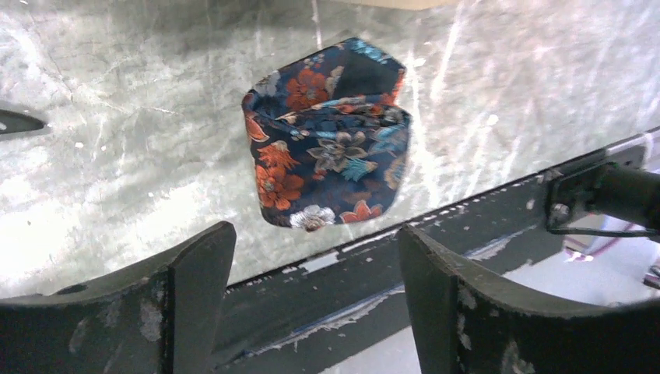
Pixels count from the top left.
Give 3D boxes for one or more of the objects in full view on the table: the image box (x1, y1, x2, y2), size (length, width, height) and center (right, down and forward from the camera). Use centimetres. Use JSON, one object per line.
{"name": "floral fabric pouch", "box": [242, 38, 411, 231], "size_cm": [12.6, 10.1, 6.7], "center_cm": [1.1, -3.5, 21.3]}

